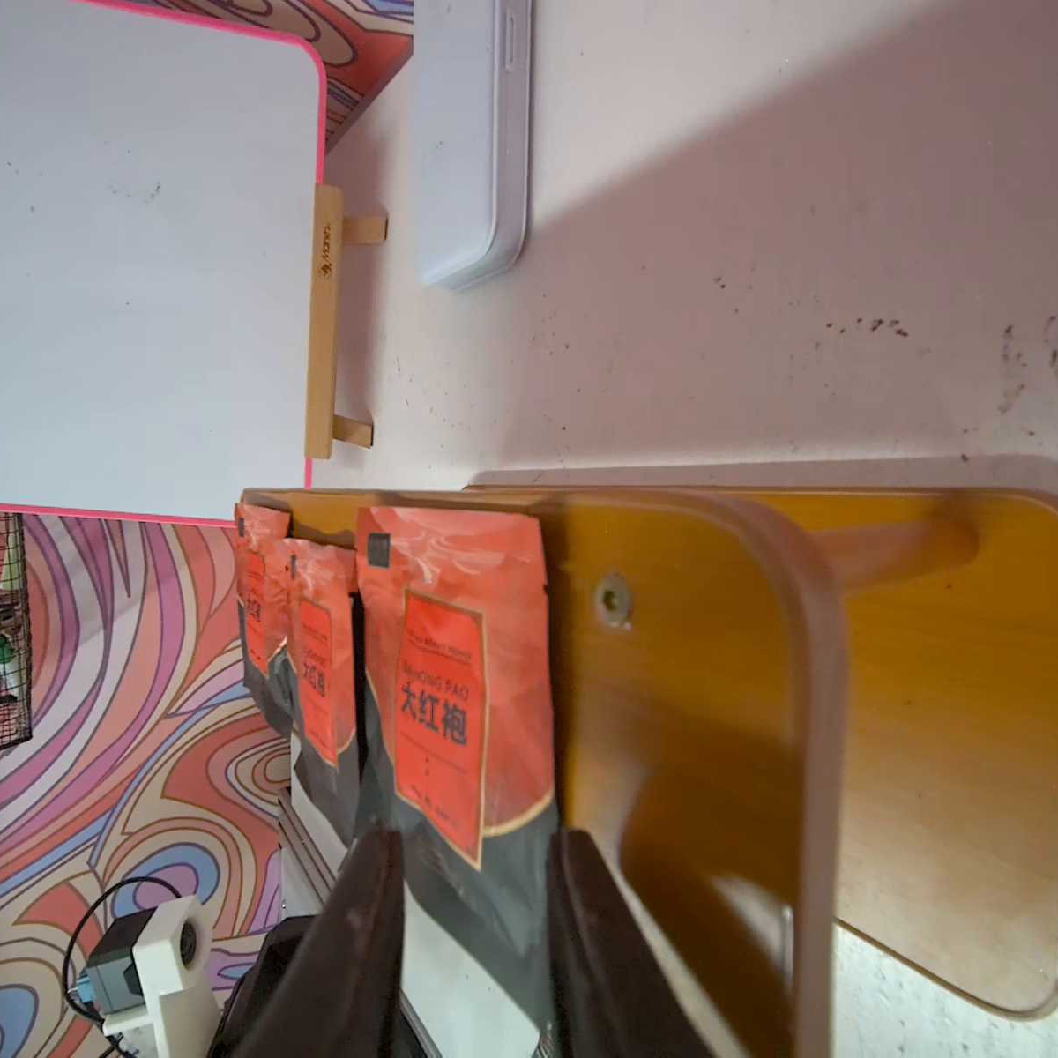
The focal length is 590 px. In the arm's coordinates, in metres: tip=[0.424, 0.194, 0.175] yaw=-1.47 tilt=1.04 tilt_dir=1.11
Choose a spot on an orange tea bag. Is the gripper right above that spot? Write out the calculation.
Orange tea bag: pixel (451, 570)
Spot straight below the gripper: (896, 711)
Gap right in the image ≈ -0.030 m
Gap up in the image ≈ 0.042 m
Image right, in the arm's axes = (cos(yaw), sin(yaw)) = (cos(-1.47), sin(-1.47)) = (0.101, -0.995)
Image up, in the arm's axes = (-sin(yaw), cos(yaw)) = (0.995, 0.101)
Move = gap right · image right + gap up · image up = -0.030 · (0.101, -0.995) + 0.042 · (0.995, 0.101) = (0.039, 0.034) m
Goal = tip + move = (0.424, 0.194) + (0.039, 0.034) = (0.463, 0.228) m
Distance to move = √(0.039² + 0.034²) = 0.052 m
Lined up (within 0.02 m)? 0.052 ≥ 0.02, so no
